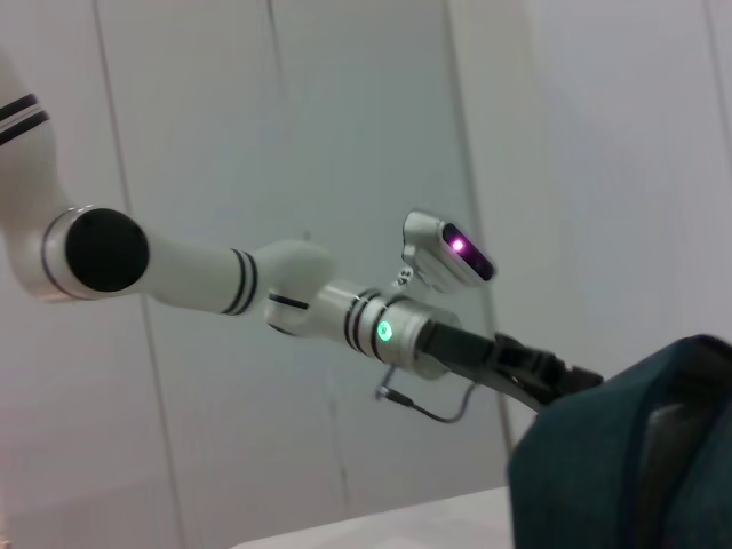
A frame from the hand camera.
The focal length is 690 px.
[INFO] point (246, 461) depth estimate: 5.3 ft
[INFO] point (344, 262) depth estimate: 5.0 ft
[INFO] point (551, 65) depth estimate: 2.9 ft
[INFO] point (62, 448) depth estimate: 5.2 ft
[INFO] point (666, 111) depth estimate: 2.3 ft
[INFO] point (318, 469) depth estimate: 5.3 ft
